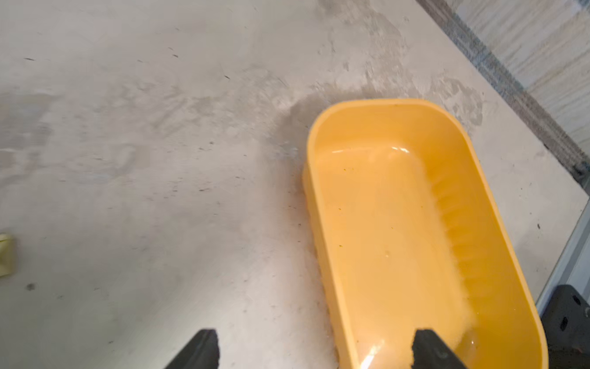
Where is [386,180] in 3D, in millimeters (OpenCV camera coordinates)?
(100, -4, 313)

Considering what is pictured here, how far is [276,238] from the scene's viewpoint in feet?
0.881

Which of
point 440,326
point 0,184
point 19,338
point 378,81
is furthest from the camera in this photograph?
point 378,81

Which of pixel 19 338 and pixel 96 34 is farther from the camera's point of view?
pixel 96 34

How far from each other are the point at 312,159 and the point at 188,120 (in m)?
0.131

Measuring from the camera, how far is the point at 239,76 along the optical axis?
31.4 centimetres

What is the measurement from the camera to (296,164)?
0.296 meters

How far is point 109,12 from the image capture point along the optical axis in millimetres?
304

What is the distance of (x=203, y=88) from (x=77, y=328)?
0.686 ft

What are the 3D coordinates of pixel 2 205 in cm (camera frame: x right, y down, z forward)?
(-21.3, 1.4, 23.6)

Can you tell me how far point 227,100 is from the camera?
0.302 m

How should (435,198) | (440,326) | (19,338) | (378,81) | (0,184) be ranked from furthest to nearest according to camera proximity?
1. (378,81)
2. (435,198)
3. (440,326)
4. (0,184)
5. (19,338)

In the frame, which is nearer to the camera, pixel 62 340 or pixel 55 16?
pixel 62 340

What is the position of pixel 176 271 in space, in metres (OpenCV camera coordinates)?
(-0.092, 0.064, 0.244)

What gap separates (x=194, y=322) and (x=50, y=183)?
15.1cm

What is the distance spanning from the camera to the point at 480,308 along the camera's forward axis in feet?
0.905

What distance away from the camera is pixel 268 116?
1.004 feet

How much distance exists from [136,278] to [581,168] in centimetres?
57.8

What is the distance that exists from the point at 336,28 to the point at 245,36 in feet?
0.390

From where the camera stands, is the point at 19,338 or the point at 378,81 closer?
the point at 19,338

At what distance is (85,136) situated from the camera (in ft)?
0.862

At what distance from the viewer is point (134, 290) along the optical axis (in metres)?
0.235

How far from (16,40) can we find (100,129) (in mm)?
108
